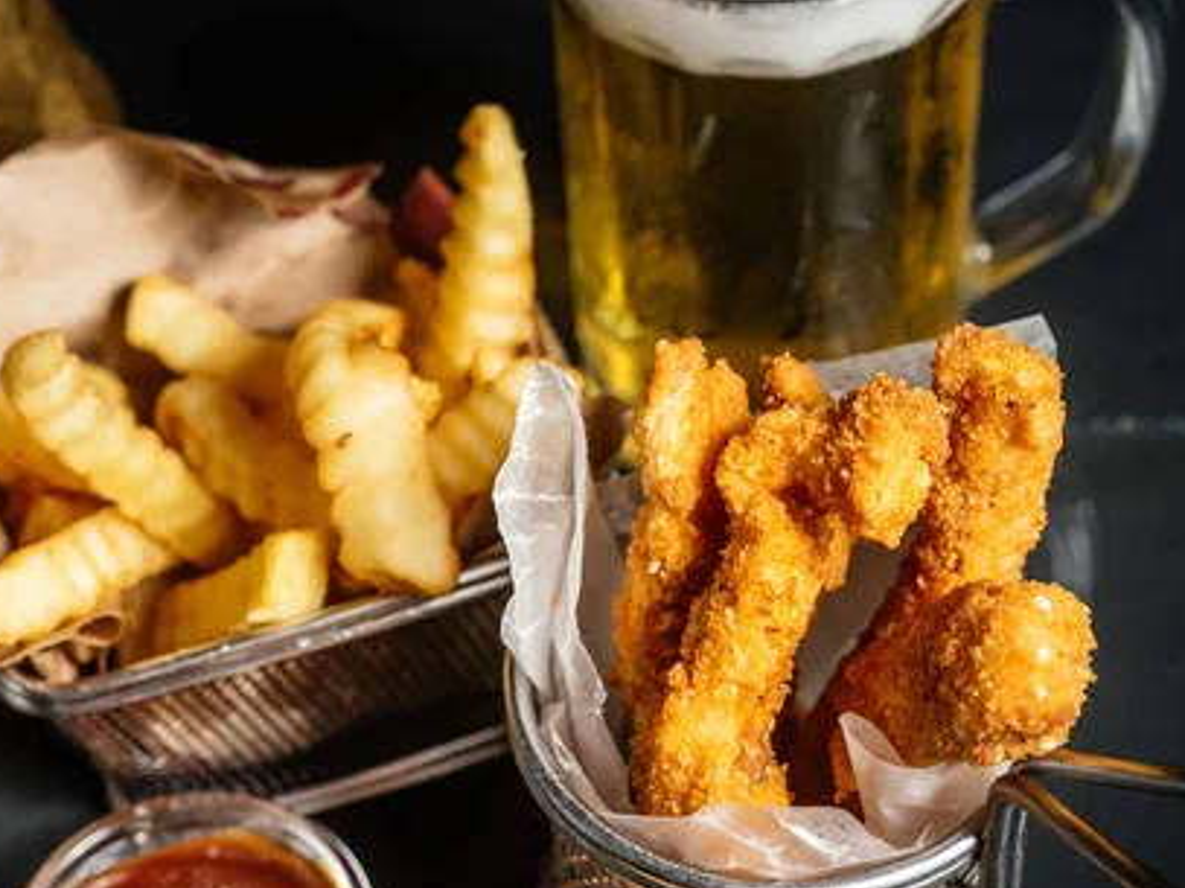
**Work out how far the white parchment paper seen at x=580, y=656 is from the brown parchment paper seen at x=77, y=289.**
approx 16.7 cm

**Is the separation between the fried chicken finger seen at x=778, y=583 and the camera under 24 cm? Write 1 for yes and 0 for no.**
0

**Estimate how far from the lens the surface at x=1116, y=257 is.**
Depth: 77.8 cm.

**Where along the depth axis is the white parchment paper seen at x=580, y=656, counting from the camera?**
Its depth is about 59.9 cm.

**In this picture, how far from the camera is the brown parchment paper seen at x=77, y=289?**
The depth is 70.1 cm.

**The surface at x=1072, y=490 vs the breaded chicken strip seen at x=968, y=499, which is nearer the lens?**
The breaded chicken strip seen at x=968, y=499.

**What depth does the camera see the metal mesh basket seen at x=298, y=700 at?**
Maybe 67.5 cm.

**Let me know whether the crinkle cut french fry seen at x=371, y=449 is farther from the camera than 34 cm. Write 1 for yes and 0 for no.**
1

